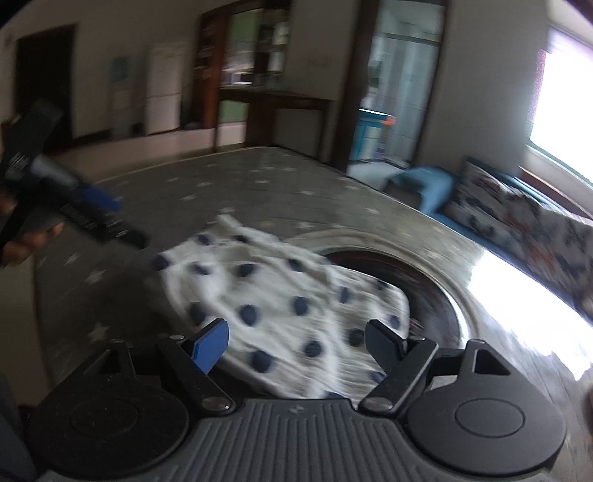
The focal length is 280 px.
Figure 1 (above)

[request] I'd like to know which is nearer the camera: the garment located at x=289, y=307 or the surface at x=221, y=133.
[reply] garment located at x=289, y=307
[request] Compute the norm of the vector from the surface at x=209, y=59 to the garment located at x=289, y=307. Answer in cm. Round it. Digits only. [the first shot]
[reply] 453
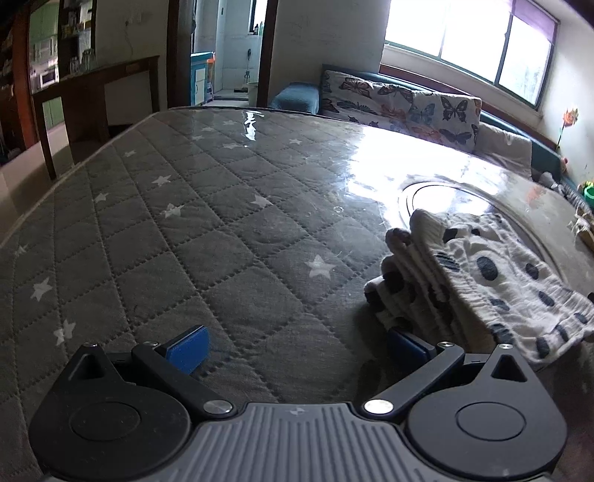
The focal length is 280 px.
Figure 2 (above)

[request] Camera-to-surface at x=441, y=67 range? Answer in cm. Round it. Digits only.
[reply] 180
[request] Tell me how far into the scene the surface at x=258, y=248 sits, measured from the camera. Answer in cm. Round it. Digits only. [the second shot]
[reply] 22
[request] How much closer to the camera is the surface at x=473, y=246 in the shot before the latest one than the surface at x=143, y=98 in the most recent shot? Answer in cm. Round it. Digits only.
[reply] 123
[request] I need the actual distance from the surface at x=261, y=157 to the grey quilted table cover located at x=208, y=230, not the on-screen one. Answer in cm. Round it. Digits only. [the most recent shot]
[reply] 15
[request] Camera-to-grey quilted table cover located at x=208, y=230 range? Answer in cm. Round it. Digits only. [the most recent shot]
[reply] 22
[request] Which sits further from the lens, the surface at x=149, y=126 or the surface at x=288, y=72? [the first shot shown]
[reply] surface at x=149, y=126
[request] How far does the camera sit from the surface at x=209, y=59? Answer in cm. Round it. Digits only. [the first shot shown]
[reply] 325
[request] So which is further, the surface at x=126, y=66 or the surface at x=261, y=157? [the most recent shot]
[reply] surface at x=126, y=66
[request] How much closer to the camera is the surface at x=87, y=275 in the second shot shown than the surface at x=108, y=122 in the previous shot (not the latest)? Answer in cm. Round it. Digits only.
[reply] 280
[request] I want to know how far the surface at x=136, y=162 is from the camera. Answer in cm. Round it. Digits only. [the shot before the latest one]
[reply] 262
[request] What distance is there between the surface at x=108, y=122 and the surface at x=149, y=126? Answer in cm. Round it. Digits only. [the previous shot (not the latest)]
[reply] 71
